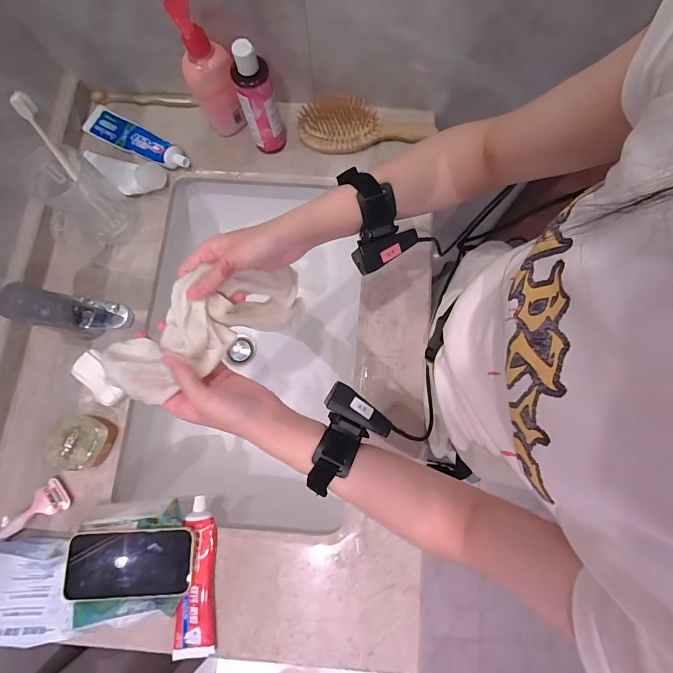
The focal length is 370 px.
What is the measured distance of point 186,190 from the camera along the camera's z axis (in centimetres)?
63.4

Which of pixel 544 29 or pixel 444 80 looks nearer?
pixel 544 29

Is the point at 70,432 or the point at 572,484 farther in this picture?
the point at 70,432

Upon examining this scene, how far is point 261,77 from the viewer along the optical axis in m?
0.472

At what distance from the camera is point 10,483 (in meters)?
0.523

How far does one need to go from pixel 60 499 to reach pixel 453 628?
141.5cm

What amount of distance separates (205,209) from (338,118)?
281 mm

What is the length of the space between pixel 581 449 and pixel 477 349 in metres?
0.168

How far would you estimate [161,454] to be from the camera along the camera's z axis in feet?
2.070

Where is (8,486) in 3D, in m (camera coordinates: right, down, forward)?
(-0.441, 0.201, 0.520)

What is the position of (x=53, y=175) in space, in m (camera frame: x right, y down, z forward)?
(-0.373, -0.214, 0.494)

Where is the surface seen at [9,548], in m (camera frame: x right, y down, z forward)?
(-0.397, 0.257, 0.471)

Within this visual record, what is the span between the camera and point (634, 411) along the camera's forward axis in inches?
6.54

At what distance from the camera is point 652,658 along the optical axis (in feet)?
0.485

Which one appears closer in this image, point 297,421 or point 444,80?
point 297,421

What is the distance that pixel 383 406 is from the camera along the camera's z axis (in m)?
0.521

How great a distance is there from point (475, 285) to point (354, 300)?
0.872ft

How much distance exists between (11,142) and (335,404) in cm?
57.7

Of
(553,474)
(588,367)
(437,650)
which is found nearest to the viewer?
(588,367)

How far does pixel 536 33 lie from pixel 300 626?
81.5cm

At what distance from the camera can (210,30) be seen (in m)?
0.492

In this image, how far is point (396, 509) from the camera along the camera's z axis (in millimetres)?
326

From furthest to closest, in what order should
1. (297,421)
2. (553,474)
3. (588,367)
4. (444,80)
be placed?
1. (444,80)
2. (297,421)
3. (553,474)
4. (588,367)
